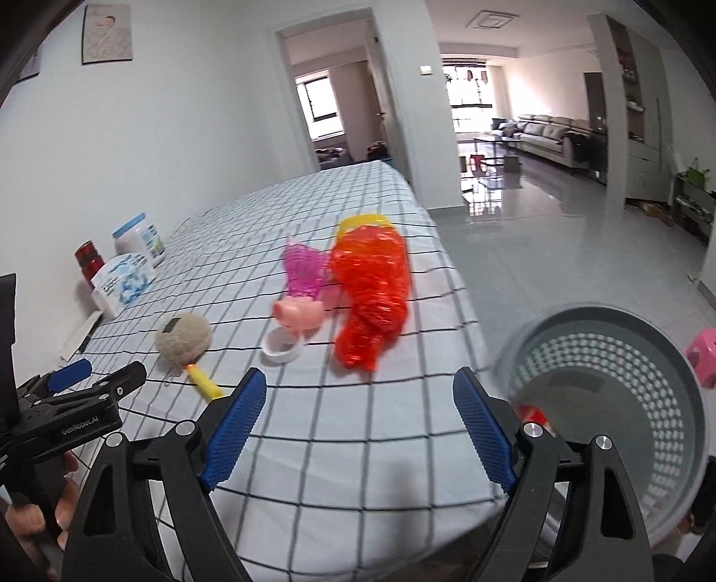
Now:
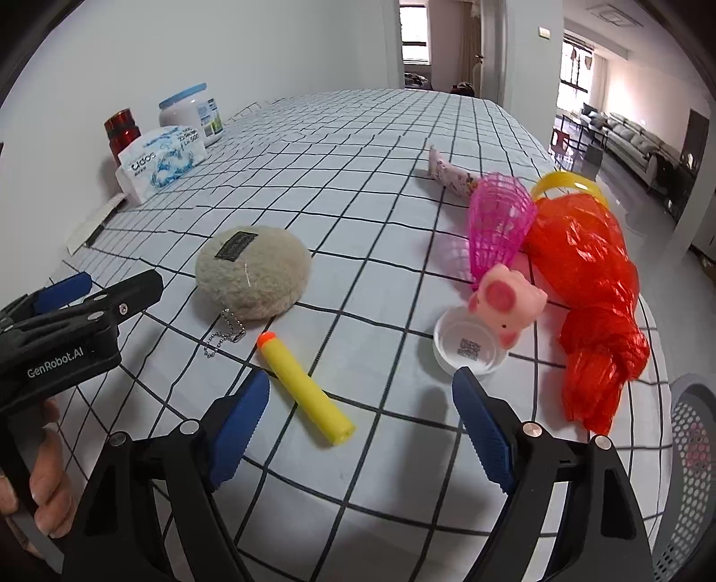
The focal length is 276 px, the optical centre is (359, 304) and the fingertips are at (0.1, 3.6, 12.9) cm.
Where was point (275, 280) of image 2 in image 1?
[190, 337]
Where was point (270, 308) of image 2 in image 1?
[191, 353]
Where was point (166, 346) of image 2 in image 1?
[145, 389]
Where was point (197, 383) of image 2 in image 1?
[161, 400]
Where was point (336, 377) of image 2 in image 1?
[221, 377]
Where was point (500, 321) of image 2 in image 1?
[284, 325]
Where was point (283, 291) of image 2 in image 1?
[194, 342]
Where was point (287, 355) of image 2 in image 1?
[200, 373]
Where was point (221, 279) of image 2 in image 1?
[165, 342]
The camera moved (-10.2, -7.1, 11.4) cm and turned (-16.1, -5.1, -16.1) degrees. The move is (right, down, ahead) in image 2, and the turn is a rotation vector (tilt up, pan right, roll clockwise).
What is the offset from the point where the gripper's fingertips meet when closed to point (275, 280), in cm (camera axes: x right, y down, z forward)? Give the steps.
Match in image 1: (190, 337)
Lens distortion: too large to triangulate
Depth ≈ 13.8 cm
Right of the camera = (x − centre x) × depth / focal length = (275 − 359) × 13.8 / 276 = -4.2 cm
Down from the camera = (y − centre y) × depth / focal length = (280 − 304) × 13.8 / 276 = -1.2 cm
From the fingertips = (right, down, depth) − fingertips = (-4.2, -1.2, 13.8) − (0.1, 3.6, 12.9) = (-4.3, -4.8, 0.9) cm
Would closing now pinch that exact spot? no
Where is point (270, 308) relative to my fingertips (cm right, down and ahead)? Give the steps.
Match in image 1: (191, 353)
Lens distortion: noticeable, but triangulation still works here
With the camera's turn undone = (191, 353) rotated by (16.1, 5.1, 16.1) degrees = (225, 232)
Shift in y = 232 − 308 = -76 px
Pixels from centre = 232 − 304 = -72 px
Depth = (focal length × move down − pixels from centre × move ahead) / shift = (276 × (-7.1) − (-72) × 11.4) / (-76) = (-1959.6 − (-820.8)) / (-76) = -1138.8 / (-76) = 15.0 cm
Right of the camera ≈ -5.0 cm
Down from the camera ≈ 0.2 cm
From the fingertips = (right, down, depth) − fingertips = (-5.0, 0.2, 15.0) − (0.1, 3.6, 12.9) = (-5.1, -3.4, 2.1) cm
Would closing now pinch that exact spot? no
